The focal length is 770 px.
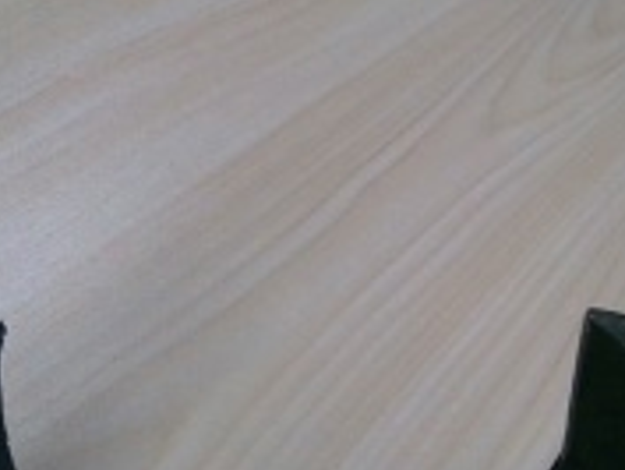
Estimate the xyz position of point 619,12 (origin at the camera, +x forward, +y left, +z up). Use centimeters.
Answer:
(31.5, -11.4, 8.3)

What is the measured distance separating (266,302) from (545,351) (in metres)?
0.082

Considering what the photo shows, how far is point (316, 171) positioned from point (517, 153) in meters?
0.075

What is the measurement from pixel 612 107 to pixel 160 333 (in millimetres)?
192

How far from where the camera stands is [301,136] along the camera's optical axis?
20.6 cm

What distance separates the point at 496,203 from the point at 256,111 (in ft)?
0.250

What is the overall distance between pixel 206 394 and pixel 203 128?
68 mm

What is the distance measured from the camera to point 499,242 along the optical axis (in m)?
0.224

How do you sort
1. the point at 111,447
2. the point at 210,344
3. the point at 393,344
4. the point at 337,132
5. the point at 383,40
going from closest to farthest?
1. the point at 111,447
2. the point at 210,344
3. the point at 393,344
4. the point at 337,132
5. the point at 383,40

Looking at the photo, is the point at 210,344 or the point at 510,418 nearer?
the point at 210,344

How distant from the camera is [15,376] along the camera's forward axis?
14.0cm

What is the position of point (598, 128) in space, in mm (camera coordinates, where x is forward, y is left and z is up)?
(273, -93, 34)

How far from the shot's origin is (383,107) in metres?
0.226

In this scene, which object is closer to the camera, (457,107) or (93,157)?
(93,157)

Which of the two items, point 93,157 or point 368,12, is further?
point 368,12

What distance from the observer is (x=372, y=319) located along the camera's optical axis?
18.9cm

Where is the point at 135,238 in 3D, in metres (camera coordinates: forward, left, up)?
(0.167, 0.039, -0.001)

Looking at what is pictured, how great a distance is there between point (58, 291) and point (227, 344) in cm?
3.8

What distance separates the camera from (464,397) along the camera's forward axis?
0.192 metres

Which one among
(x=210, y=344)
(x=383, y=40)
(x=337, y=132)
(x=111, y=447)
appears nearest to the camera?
(x=111, y=447)

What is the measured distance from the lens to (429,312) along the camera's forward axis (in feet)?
0.653

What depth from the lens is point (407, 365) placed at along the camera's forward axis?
0.188m

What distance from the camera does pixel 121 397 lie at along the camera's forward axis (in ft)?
0.488
